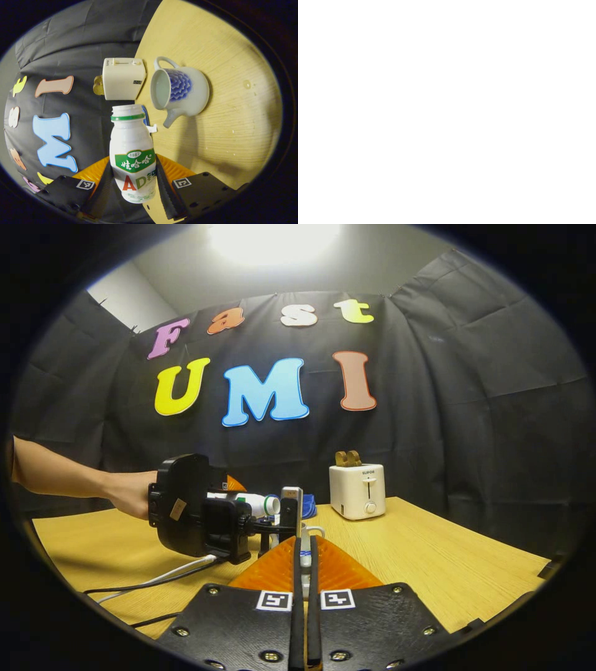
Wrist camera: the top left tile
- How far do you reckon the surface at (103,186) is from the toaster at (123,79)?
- Estimated: 13.0 inches.
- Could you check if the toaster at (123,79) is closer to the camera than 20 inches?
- Yes.
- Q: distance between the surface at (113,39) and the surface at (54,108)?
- It comes to 23.5 inches.
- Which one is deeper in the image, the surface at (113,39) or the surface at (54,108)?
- The surface at (113,39), it's more distant.
